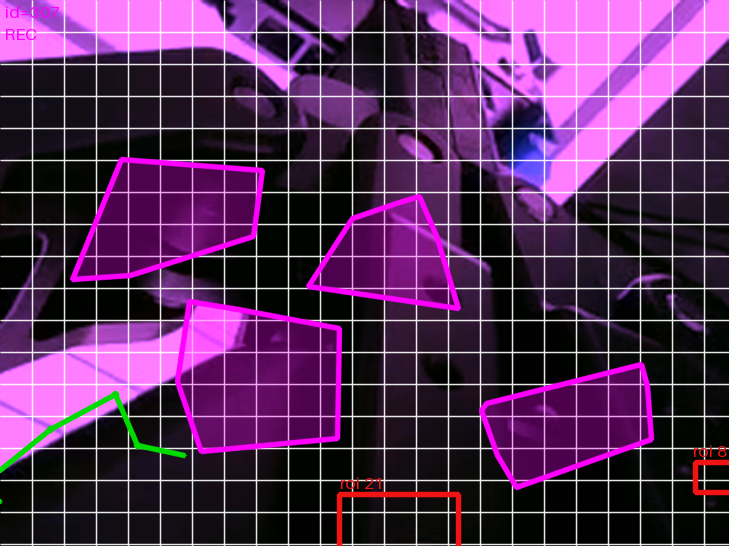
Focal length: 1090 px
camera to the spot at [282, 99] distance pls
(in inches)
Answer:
4.8 in
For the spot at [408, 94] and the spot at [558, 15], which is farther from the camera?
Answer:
the spot at [558, 15]
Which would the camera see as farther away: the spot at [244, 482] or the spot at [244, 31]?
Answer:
the spot at [244, 31]
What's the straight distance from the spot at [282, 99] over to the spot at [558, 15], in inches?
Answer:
9.3 in
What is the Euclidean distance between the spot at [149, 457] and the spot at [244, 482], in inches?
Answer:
0.3 in
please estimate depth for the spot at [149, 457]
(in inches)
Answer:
3.0 in
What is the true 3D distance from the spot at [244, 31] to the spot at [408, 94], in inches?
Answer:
1.7 in
